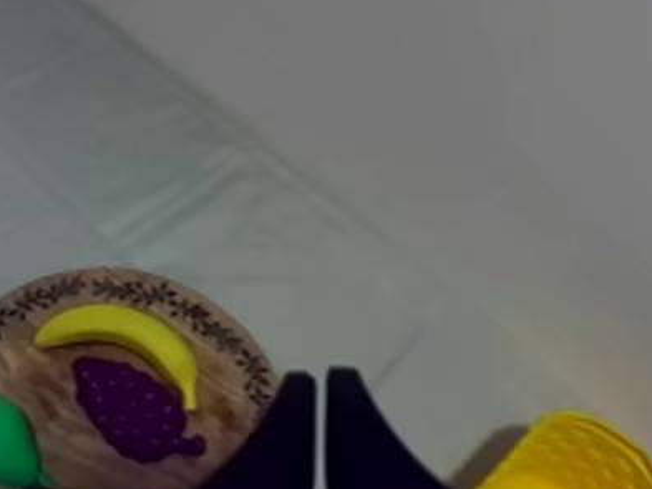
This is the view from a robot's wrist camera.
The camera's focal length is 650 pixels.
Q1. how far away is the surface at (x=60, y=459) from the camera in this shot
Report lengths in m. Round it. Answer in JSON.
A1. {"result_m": 0.46}

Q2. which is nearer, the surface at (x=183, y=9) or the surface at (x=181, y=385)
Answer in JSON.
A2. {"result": "surface at (x=181, y=385)"}

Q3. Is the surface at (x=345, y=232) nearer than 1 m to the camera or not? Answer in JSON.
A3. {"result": true}

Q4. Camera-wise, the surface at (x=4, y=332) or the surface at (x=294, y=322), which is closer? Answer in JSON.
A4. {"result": "surface at (x=4, y=332)"}

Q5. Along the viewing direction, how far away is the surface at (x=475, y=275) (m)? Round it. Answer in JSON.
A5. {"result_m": 0.62}

